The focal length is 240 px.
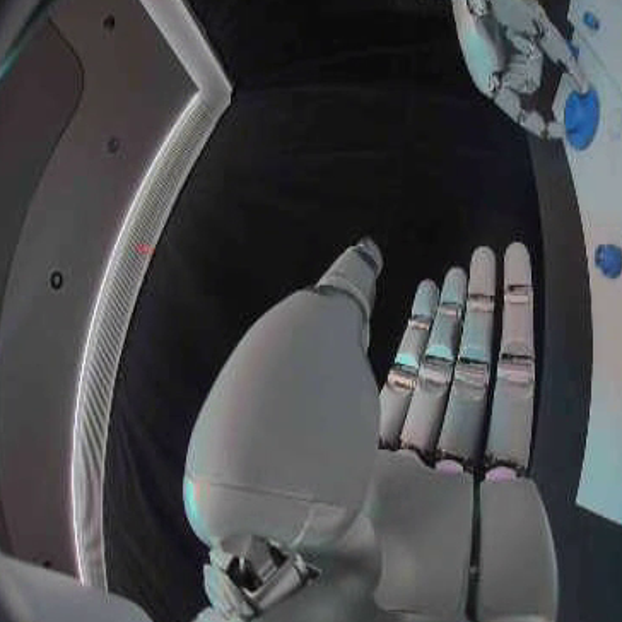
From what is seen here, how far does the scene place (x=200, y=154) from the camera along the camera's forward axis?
128.3 centimetres

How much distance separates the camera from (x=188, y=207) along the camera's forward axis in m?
1.09

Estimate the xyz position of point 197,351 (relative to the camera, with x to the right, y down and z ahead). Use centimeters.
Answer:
(-41.2, 11.2, 79.5)

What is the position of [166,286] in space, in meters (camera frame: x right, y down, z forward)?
(-0.642, -0.087, 0.938)

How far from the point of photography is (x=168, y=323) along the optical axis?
86.6cm

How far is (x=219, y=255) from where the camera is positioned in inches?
35.85

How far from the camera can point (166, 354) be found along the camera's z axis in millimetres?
821

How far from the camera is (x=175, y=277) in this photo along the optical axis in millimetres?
939

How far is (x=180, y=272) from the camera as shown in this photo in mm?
941

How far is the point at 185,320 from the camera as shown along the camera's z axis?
849mm

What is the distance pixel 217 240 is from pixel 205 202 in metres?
0.26

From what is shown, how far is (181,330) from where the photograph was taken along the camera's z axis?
838 mm

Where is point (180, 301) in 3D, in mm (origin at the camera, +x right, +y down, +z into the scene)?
(-537, -32, 887)
